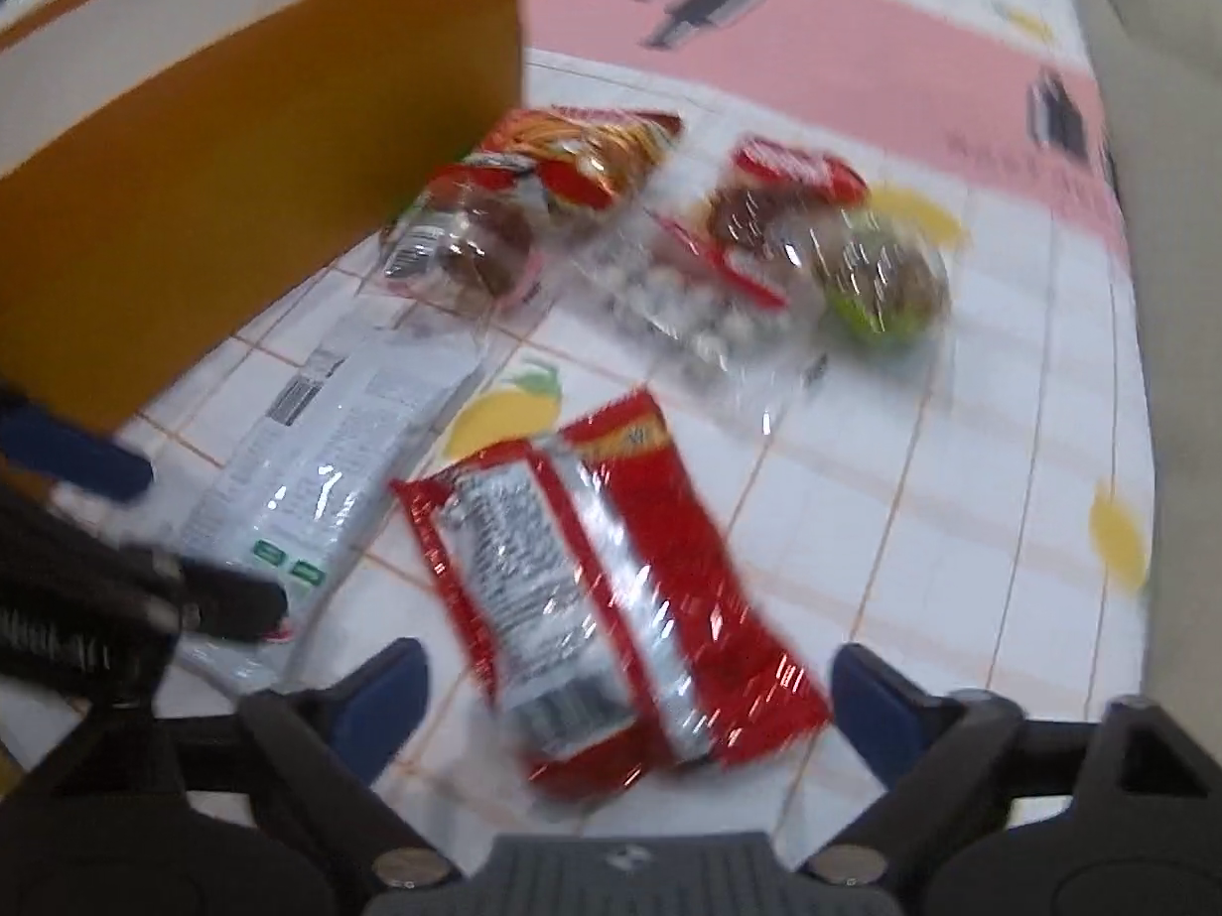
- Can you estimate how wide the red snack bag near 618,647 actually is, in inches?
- ~3.0 in
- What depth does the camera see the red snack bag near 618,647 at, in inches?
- ~7.4 in
